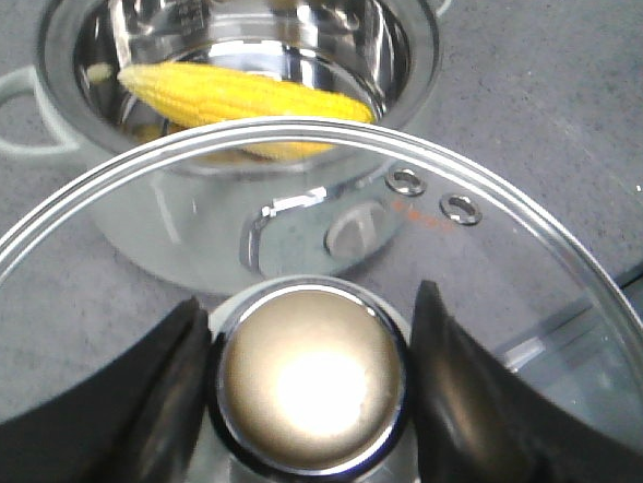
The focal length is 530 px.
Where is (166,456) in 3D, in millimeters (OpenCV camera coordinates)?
(-25, 35, 89)

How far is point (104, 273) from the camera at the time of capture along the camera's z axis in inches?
14.86

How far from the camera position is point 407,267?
39.2 centimetres

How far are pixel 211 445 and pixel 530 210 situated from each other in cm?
13.6

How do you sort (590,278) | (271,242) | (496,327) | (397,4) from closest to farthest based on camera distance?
(590,278) → (271,242) → (397,4) → (496,327)

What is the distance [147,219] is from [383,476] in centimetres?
22.4

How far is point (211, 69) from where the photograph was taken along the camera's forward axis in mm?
364

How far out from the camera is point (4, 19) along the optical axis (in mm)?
528

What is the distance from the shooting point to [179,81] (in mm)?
360

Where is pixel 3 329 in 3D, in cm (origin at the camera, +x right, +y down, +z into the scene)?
(-20.5, 5.7, 35.1)

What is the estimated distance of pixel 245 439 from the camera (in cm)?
10.0

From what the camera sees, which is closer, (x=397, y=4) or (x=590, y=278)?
(x=590, y=278)

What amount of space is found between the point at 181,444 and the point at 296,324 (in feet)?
0.10

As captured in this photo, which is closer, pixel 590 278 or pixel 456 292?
pixel 590 278

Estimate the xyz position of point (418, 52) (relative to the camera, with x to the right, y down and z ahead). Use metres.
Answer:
(0.057, -0.111, 0.314)

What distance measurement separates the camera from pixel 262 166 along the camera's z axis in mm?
253

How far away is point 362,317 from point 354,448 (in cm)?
2.5

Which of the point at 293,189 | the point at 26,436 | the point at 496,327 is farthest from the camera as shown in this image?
the point at 496,327

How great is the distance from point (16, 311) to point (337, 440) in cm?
32.9

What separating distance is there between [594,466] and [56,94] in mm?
298

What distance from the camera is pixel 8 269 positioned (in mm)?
171

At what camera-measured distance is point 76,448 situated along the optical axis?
67mm

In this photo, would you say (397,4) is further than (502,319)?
No
